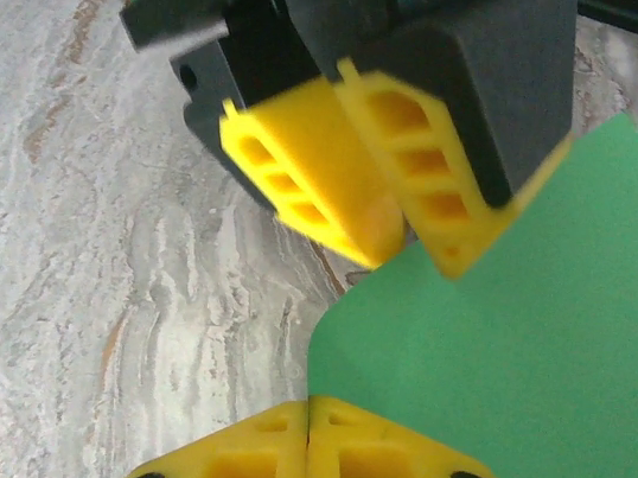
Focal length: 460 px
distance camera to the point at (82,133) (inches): 7.3
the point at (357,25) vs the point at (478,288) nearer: point at (357,25)
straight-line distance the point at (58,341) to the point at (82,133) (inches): 3.4
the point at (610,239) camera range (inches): 7.0
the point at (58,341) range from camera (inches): 5.7
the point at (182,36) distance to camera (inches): 4.1
